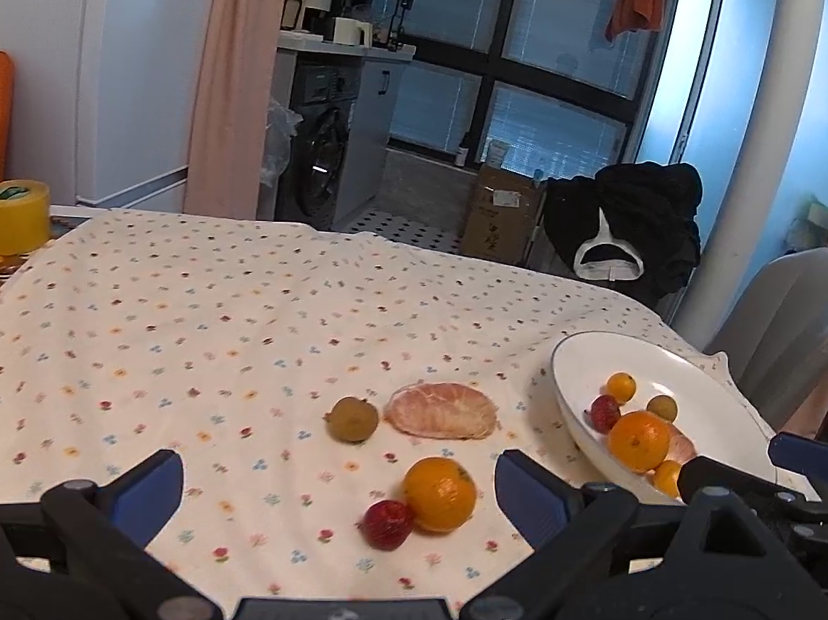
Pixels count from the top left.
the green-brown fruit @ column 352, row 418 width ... 0.028 m
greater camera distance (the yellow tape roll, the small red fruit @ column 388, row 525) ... the yellow tape roll
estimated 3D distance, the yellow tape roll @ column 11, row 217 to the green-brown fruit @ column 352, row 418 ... 0.357 m
